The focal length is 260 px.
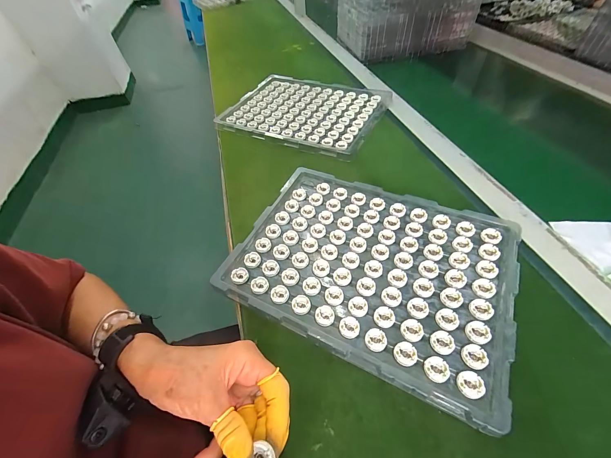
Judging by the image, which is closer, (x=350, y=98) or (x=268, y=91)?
(x=350, y=98)

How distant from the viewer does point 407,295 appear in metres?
0.32

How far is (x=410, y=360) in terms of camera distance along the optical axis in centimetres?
27.3

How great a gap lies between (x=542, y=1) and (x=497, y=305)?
4.180 ft

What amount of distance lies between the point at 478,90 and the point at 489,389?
5.234 feet

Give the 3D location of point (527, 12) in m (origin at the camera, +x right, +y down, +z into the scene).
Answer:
(0.785, -0.763, 0.920)

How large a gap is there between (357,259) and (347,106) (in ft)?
1.33

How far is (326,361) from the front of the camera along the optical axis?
0.944 ft

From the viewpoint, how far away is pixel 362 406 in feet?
0.86

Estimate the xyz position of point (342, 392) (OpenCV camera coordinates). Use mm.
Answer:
(39, 169, 269)

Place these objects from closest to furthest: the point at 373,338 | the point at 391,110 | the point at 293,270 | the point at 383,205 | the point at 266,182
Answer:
1. the point at 373,338
2. the point at 293,270
3. the point at 383,205
4. the point at 266,182
5. the point at 391,110

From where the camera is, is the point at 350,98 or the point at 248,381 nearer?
the point at 248,381

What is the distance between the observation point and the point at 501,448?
0.23 m

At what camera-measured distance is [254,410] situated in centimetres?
22.1

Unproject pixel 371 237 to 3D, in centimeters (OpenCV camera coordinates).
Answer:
(9.6, 1.2, 37.6)

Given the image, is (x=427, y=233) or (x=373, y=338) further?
(x=427, y=233)

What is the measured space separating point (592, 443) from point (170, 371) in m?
0.37

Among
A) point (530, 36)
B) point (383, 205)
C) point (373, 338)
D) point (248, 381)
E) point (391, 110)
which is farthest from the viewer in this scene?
point (530, 36)

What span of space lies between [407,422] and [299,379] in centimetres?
11.1

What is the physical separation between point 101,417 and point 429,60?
1052 mm

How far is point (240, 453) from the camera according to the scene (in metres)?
0.18

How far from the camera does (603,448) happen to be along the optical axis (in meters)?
0.23

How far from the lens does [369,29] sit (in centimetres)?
72.0
